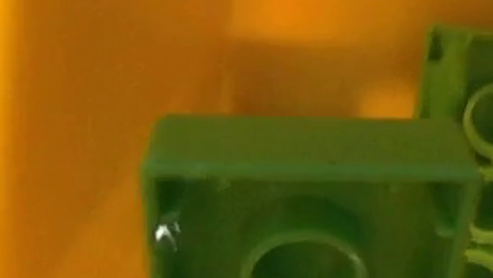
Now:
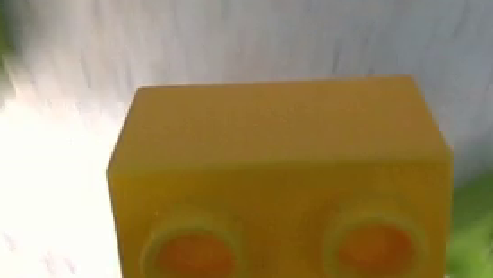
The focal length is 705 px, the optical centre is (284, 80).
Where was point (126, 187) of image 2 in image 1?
moved
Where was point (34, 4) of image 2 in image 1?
out of view
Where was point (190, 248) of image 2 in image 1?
moved
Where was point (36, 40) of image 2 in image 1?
out of view
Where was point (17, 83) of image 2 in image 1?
out of view
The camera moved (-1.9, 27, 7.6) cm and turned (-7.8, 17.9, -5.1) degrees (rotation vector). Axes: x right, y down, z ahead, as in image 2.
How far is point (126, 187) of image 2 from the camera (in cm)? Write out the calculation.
Same point in image 1: it moved, so can't triangulate
Estimated depth ~ 6.2 cm
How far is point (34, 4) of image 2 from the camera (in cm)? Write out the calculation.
Same point in image 1: out of view, so can't triangulate
Estimated depth ~ 13.9 cm
